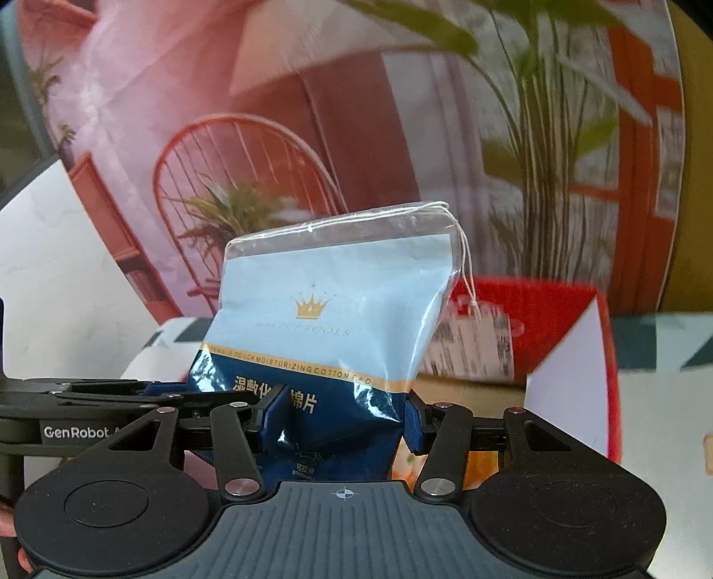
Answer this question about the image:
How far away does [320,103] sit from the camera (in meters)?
0.37

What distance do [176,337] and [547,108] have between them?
0.68 m

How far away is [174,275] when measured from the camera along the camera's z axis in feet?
2.39

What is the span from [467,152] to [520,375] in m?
0.27

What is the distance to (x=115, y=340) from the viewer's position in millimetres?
1013

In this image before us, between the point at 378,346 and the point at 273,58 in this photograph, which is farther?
the point at 273,58

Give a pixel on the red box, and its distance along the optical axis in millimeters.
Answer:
(570, 356), 202 millimeters

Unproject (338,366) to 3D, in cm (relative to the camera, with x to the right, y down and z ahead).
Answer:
(-0.1, 2.2, 13.2)

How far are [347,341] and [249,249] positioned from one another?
0.338 ft

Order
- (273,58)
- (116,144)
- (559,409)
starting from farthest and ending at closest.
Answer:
(116,144) > (273,58) > (559,409)

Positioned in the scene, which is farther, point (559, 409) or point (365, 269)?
point (559, 409)

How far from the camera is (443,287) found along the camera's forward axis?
133 mm

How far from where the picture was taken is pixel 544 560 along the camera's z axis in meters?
0.03

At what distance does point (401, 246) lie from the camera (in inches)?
5.51

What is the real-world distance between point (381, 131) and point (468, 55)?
151 millimetres

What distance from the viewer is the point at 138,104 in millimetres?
429

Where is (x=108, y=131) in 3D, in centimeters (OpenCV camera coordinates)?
(-48.1, -37.0, 48.5)

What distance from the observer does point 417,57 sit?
0.29m
